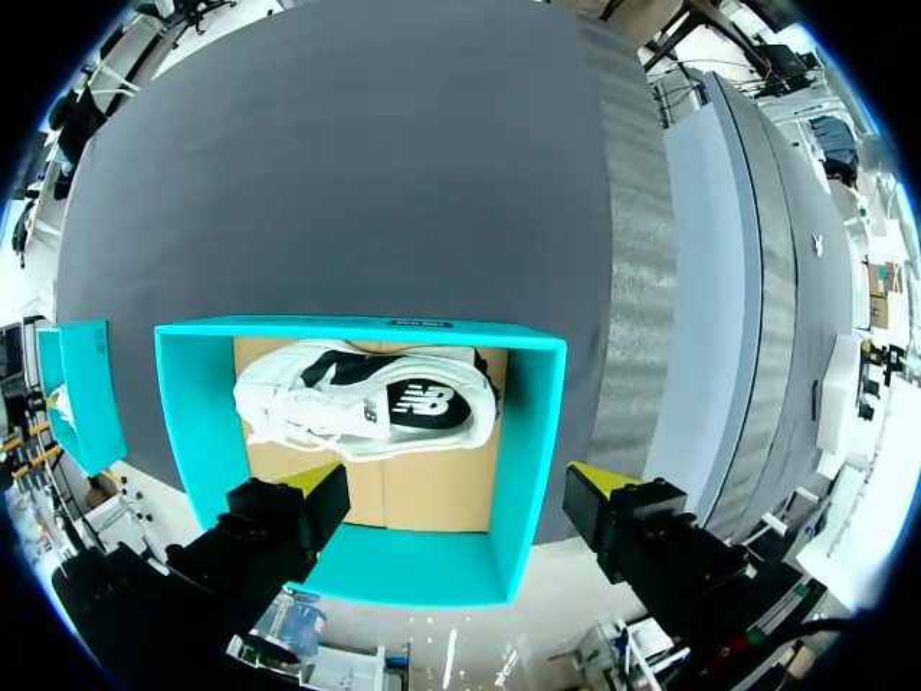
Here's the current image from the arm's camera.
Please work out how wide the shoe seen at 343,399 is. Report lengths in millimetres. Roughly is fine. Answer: 97 mm
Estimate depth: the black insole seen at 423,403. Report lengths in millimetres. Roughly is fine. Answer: 287 mm
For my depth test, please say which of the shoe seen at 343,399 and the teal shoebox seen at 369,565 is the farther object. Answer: the teal shoebox
